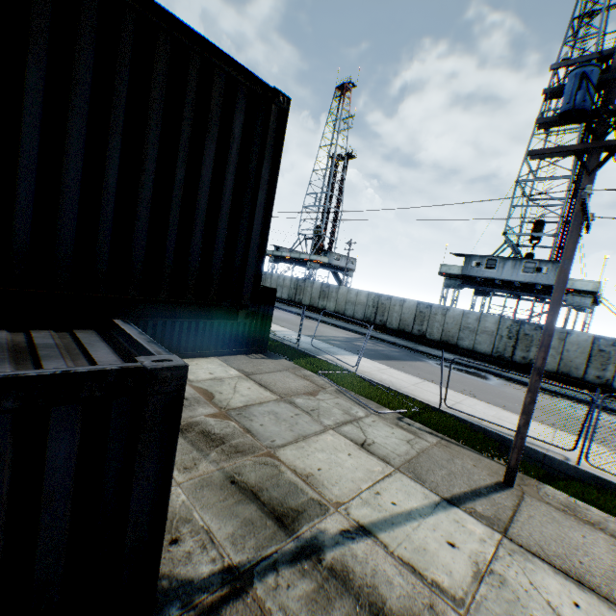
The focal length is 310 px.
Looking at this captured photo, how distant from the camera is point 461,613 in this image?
385 cm

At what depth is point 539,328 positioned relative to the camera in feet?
65.7

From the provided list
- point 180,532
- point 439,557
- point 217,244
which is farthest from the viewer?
point 439,557

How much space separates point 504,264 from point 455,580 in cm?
2557

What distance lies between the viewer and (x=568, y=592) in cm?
443

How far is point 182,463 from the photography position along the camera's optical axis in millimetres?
5676

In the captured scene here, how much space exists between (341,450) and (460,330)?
64.2 ft

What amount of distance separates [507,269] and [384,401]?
66.0 feet

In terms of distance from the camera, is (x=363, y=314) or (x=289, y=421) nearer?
(x=289, y=421)

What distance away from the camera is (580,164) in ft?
20.6

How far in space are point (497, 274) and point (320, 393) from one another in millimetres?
21594

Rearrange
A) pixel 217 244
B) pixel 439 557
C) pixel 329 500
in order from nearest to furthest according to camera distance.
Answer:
pixel 217 244 < pixel 439 557 < pixel 329 500

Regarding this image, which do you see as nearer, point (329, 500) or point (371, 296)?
point (329, 500)

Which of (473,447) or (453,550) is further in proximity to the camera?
(473,447)

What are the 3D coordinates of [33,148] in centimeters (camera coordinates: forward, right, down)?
(249, -223, -129)

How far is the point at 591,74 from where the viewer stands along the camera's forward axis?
19.2 feet

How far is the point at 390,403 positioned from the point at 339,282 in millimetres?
50215

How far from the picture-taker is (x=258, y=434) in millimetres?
7125

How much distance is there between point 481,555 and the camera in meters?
4.80

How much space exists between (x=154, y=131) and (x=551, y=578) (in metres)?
7.94

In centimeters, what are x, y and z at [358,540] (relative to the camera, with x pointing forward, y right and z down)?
(467, 77, 353)

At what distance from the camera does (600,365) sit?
1797 centimetres

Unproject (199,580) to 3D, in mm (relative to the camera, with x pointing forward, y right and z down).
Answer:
(3676, -1292, 3257)
